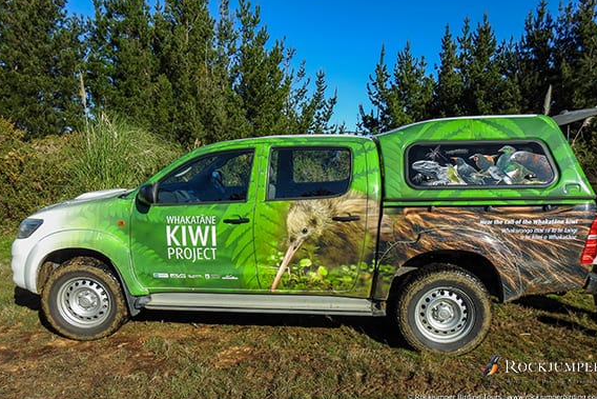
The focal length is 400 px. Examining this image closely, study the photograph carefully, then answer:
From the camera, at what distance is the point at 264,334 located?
13.5 ft

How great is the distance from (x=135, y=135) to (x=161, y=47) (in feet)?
26.9

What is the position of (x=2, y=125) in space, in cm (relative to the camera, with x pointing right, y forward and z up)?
(-1074, 1455, 267)

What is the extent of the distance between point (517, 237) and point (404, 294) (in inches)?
42.2

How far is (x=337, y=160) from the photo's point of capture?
381cm

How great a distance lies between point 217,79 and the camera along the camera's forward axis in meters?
15.1

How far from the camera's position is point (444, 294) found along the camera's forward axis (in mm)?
3588

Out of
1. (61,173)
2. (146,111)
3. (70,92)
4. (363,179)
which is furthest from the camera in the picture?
(70,92)

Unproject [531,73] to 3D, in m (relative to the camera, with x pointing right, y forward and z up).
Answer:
(9.11, 15.52, 4.94)

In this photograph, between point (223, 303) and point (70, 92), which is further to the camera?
point (70, 92)

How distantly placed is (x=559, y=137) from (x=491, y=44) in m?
15.4

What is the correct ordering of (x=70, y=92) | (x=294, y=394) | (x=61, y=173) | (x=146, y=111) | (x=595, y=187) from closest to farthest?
(x=294, y=394)
(x=595, y=187)
(x=61, y=173)
(x=146, y=111)
(x=70, y=92)

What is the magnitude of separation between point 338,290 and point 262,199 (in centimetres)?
110

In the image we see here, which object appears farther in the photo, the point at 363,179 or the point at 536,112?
the point at 536,112

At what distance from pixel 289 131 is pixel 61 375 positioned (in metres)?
12.7

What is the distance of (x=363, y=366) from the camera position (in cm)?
344

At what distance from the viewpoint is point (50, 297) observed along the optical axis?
398 cm

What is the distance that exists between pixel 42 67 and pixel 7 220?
12.7 meters

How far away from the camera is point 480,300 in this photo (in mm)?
3459

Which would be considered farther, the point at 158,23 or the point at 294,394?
the point at 158,23

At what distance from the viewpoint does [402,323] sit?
359 cm

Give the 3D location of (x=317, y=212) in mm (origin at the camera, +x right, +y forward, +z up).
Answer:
(177, 3628, -115)

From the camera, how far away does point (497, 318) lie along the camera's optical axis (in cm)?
439
